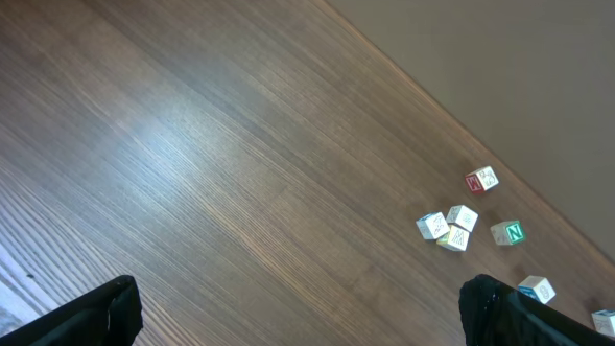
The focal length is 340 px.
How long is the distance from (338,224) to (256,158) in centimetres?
15.2

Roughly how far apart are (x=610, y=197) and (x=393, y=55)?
15.56 inches

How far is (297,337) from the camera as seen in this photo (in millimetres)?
445

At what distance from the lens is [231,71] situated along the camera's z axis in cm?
50.9

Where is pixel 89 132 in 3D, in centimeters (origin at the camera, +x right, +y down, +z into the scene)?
(-29.1, -5.4, 44.9)

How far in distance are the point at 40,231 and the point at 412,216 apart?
1.641 feet

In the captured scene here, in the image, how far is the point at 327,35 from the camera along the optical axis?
55.8cm

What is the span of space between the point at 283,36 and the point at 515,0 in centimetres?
32.0

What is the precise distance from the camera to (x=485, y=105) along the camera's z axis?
0.528 m

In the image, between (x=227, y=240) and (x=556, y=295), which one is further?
(x=556, y=295)

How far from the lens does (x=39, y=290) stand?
398 millimetres

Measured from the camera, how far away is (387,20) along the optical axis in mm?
531

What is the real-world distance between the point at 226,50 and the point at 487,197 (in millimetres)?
477

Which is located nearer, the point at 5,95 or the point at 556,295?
the point at 5,95

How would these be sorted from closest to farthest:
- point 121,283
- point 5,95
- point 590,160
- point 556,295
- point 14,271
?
point 121,283 → point 14,271 → point 5,95 → point 590,160 → point 556,295

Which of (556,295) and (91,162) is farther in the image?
(556,295)

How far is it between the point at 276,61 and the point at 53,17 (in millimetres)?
318

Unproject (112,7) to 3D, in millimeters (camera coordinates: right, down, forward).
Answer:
(-287, -243, 494)

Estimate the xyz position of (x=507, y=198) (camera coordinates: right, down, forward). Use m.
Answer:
(0.334, 0.042, 0.562)

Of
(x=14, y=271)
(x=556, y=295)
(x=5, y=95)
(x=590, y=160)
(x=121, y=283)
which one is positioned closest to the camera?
(x=121, y=283)

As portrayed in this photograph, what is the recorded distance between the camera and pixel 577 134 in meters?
0.469

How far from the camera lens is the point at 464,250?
1.716 feet

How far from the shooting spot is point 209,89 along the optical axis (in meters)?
0.496
